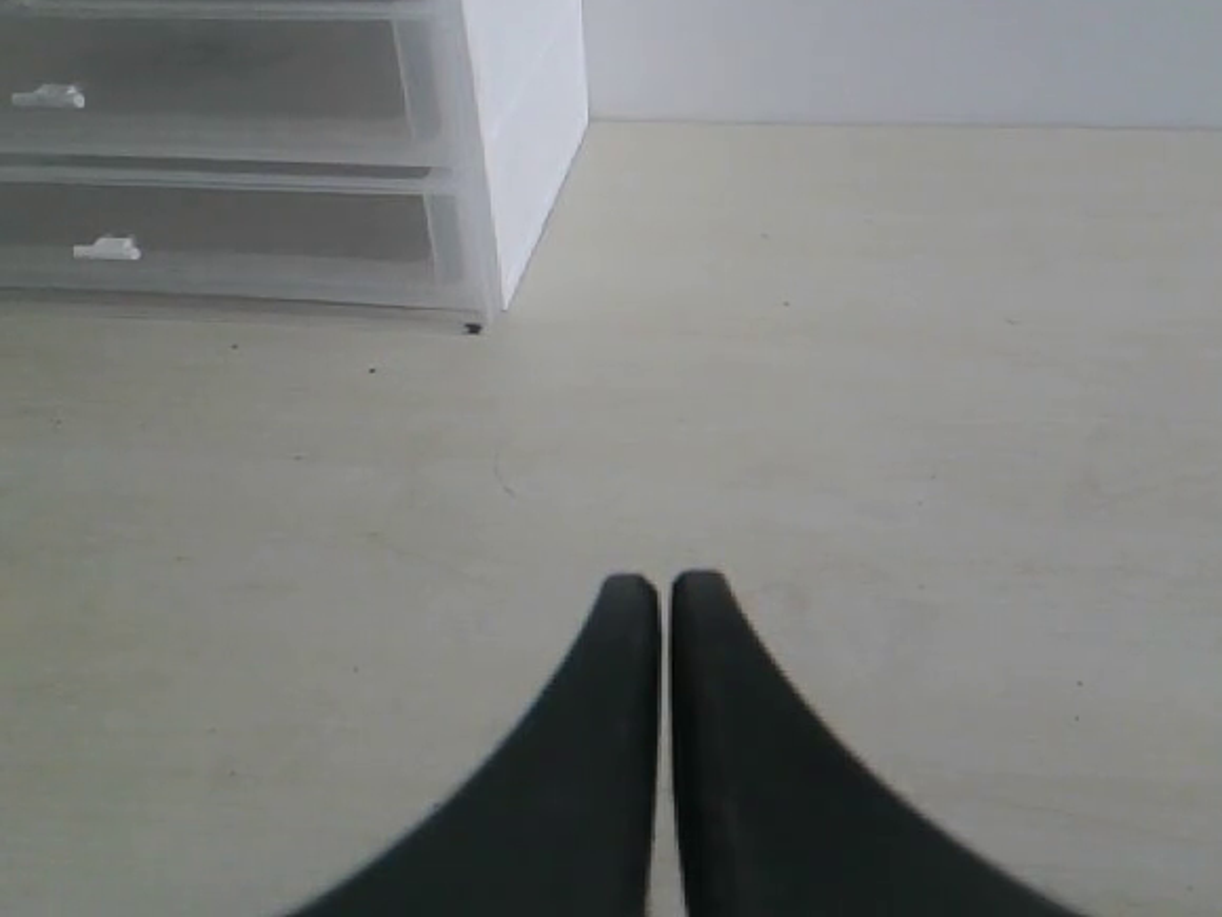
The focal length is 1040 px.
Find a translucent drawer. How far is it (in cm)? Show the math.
Location: (142, 85)
Edges: (222, 155), (224, 20)
Apparent size = sqrt((224 - 222)^2 + (155 - 20)^2) = 135 px
Real size: about 5.7 cm
Depth = focal length * real size / apparent size = 1040 * 5.7 / 135 = 43.9 cm
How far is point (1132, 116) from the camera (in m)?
0.643
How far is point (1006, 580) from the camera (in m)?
0.353
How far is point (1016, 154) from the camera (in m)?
0.627
